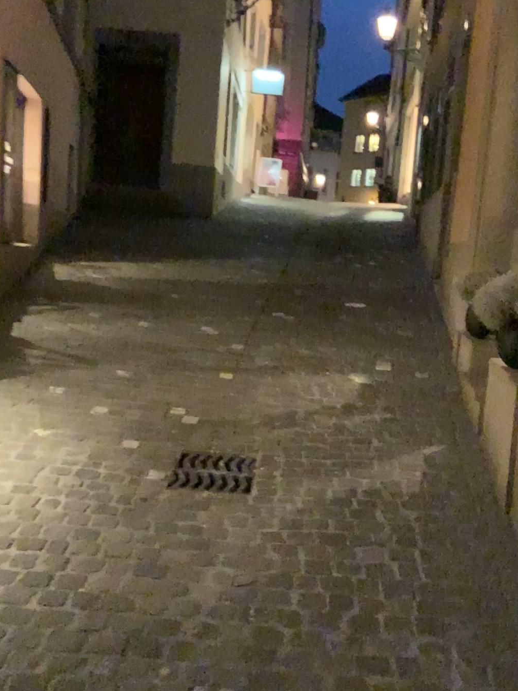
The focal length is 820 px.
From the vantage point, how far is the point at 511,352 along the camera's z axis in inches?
137

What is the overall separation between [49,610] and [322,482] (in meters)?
1.44

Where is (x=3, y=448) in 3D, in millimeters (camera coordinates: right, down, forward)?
(-1148, 463, 3719)

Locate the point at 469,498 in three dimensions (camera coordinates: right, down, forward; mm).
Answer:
(891, 648, 3450)

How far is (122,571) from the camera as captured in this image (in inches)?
109

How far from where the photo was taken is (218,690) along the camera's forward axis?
217 centimetres

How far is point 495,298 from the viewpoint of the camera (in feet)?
12.8

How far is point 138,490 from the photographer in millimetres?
3422

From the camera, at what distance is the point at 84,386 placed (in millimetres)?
4675

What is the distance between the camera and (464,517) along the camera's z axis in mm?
3269

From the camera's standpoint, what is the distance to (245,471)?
3700 millimetres

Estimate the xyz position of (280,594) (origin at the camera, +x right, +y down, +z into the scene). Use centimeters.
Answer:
(7, 81, 268)

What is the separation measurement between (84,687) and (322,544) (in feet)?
3.69

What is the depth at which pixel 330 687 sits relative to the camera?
222cm
